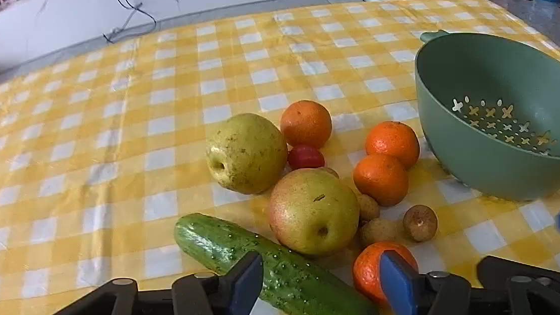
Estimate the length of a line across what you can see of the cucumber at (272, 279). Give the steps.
Physical span ≈ 3.6 cm
Opposite edges: (262, 298), (290, 250)
Span in pixels = √((290 − 262)² + (298 − 250)²) = 56 px
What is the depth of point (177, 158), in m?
0.344
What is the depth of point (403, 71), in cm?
45.6
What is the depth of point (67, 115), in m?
0.400
